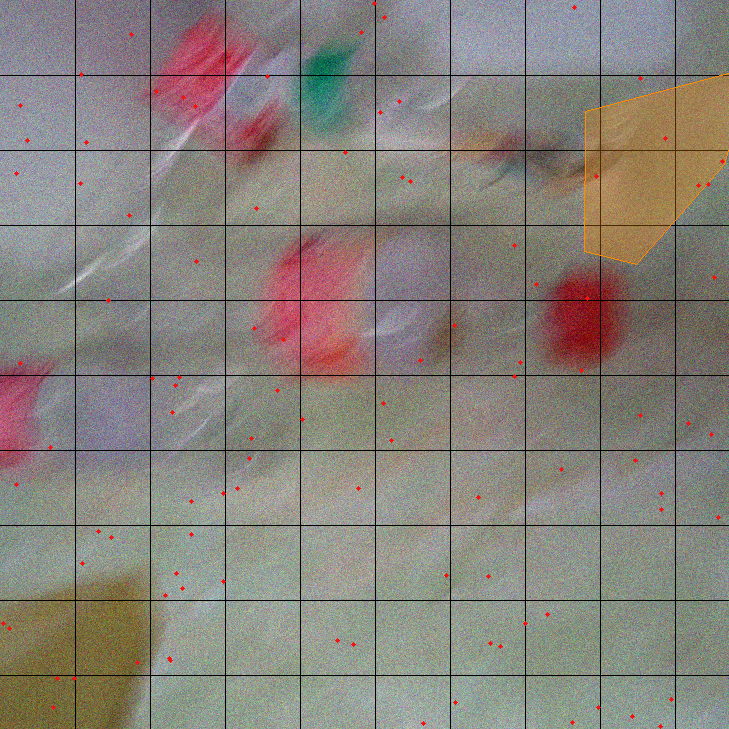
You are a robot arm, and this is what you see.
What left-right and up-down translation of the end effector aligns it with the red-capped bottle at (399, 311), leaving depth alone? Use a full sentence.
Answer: To center the red-capped bottle at (399, 311) on the tool axis, the gripper moves 1.4 cm left and 0.1 cm up.
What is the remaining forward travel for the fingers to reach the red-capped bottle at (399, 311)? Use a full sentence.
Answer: The remaining forward travel before the fingers are even with the red-capped bottle at (399, 311) is 13.0 cm.
